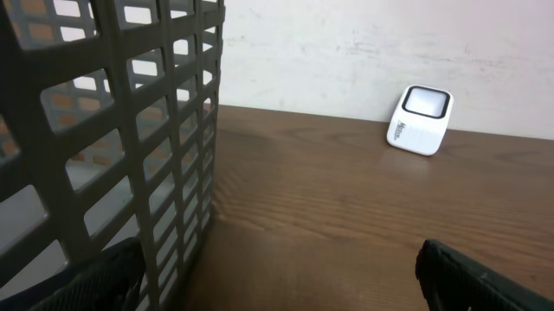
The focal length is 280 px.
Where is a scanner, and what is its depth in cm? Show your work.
Pixel: (419, 121)
Opposite edges: (394, 111), (446, 126)
Span in the image = sqrt((446 - 394)**2 + (126 - 111)**2) = 54 px
True span ~ 8.5 cm
Distance = focal length * true span / span in the image = 280 * 8.5 / 54 = 44.1 cm
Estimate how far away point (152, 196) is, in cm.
16.0
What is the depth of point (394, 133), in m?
0.49
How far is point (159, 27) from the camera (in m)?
0.12
